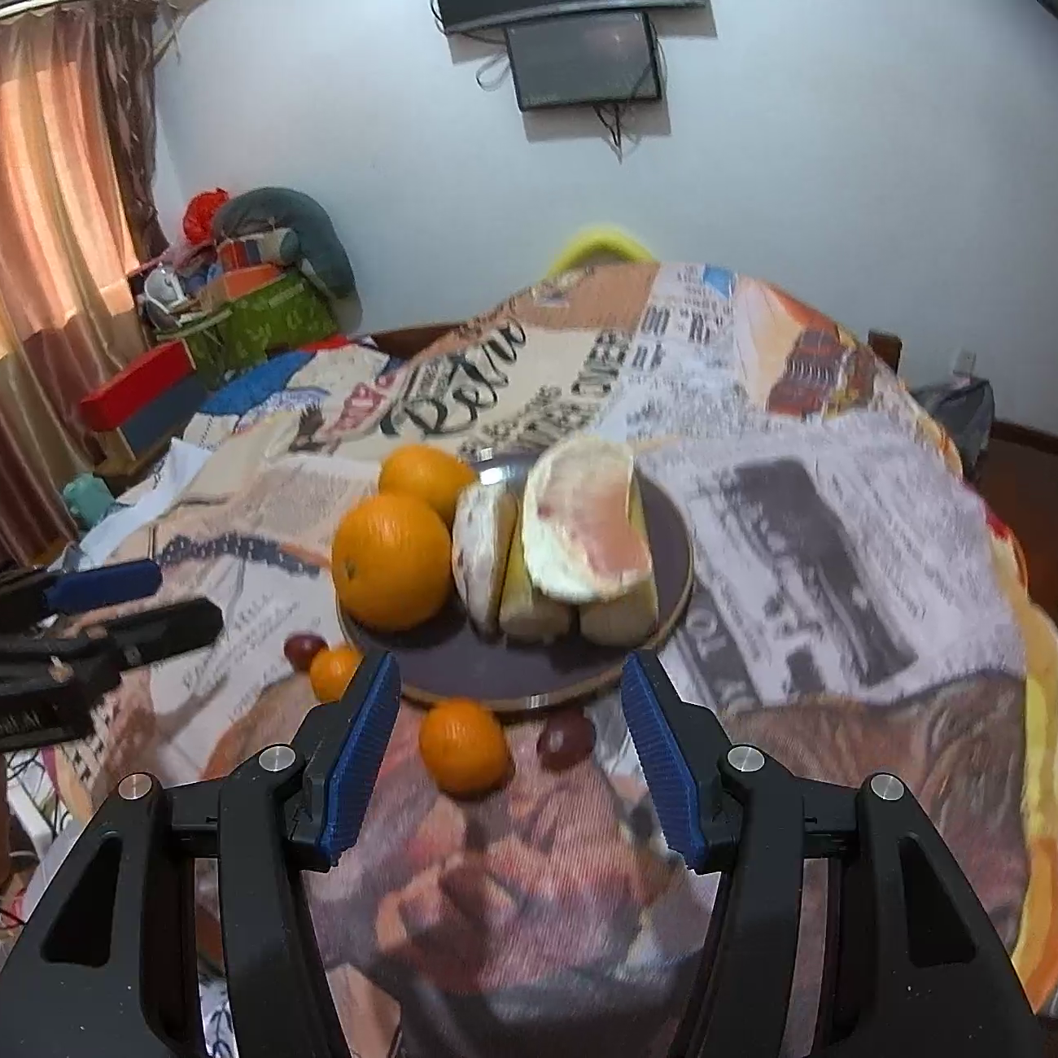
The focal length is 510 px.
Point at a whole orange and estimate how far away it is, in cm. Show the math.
Position in the image: (392, 548)
Edges: (391, 495), (391, 631)
Span in the image = 631 − 495 = 136 px
True span ≈ 6.5 cm
Depth = focal length × true span / span in the image = 510 × 6.5 / 136 = 24.4 cm
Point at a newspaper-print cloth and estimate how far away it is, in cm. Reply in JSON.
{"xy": [863, 626], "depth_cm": 21.7}
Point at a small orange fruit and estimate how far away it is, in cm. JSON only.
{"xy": [461, 736], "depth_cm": 17.6}
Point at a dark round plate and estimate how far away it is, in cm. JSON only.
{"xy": [442, 655], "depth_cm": 24.3}
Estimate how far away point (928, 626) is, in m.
0.21
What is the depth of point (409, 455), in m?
0.28
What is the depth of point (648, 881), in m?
0.15
